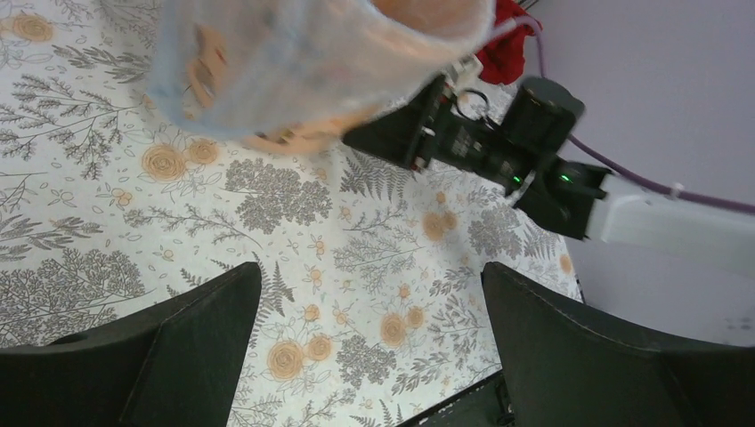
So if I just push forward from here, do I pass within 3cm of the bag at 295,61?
No

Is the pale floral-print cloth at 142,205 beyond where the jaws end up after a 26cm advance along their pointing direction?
No

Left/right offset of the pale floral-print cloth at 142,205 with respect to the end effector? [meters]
Left: 0.223m

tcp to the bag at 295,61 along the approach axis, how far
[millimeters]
Approx. 169mm

